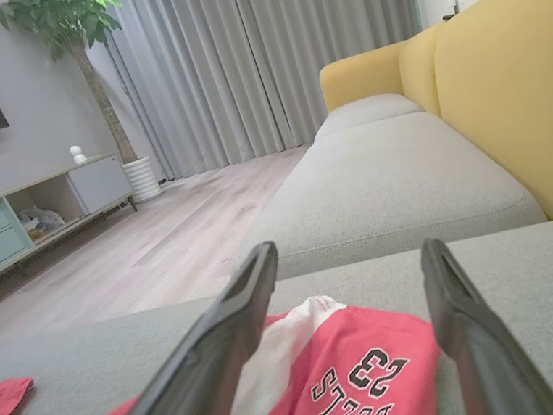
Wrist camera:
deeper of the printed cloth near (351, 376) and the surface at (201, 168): The surface at (201, 168).
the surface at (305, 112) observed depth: 3.65 m.
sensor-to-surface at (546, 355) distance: 0.21 m.
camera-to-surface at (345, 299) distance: 0.35 m.
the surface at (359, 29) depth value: 3.28 m.
